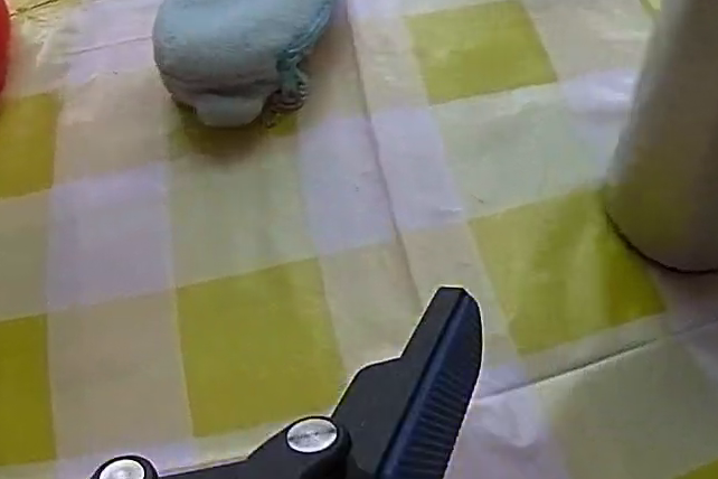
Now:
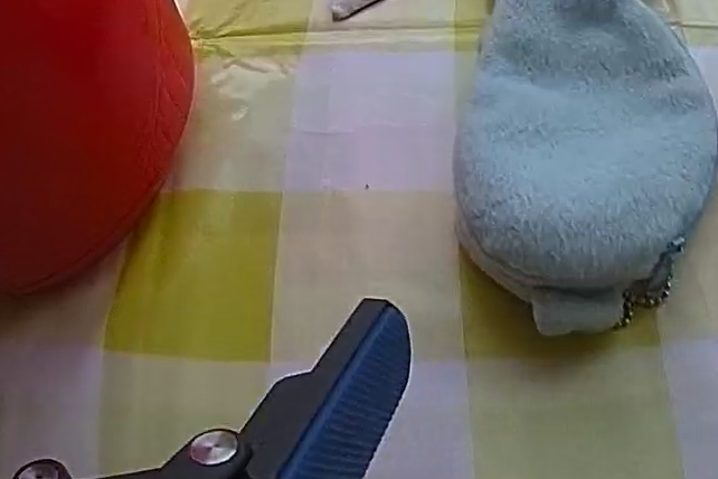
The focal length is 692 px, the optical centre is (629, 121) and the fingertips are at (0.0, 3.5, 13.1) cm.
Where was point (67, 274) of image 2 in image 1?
out of view
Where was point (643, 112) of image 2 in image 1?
out of view
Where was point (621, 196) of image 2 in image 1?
[249, 26]
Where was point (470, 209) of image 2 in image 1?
[156, 49]
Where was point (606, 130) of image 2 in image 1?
out of view
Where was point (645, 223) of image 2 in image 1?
[262, 36]
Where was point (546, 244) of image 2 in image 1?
[192, 57]
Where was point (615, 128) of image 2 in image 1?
out of view
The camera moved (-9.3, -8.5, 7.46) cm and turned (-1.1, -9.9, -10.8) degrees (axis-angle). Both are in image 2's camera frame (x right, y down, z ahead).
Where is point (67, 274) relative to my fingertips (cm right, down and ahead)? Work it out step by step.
In image 1: out of view, so can't triangulate
Depth ≈ 15.7 cm
Right of the camera ≈ -17.3 cm
Down from the camera ≈ 4.7 cm
Offset = (right, down, depth) − fingertips = (-17.3, 4.7, 15.7) − (0.0, 3.5, 13.1) = (-17.3, 1.2, 2.6) cm
Would the fingertips close on that exact spot? no
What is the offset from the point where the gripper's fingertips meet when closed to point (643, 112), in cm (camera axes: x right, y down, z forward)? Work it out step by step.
In image 1: out of view, so can't triangulate
Depth ≈ 21.7 cm
Right of the camera = (x − centre x) × depth / focal length = (643 − 629) × 21.7 / 692 = 0.4 cm
Down from the camera = (y − centre y) × depth / focal length = (112 − 121) × 21.7 / 692 = -0.3 cm
Offset = (right, down, depth) − fingertips = (0.4, -0.3, 21.7) − (0.0, 3.5, 13.1) = (0.4, -3.8, 8.6) cm
Would the fingertips close on that exact spot? no
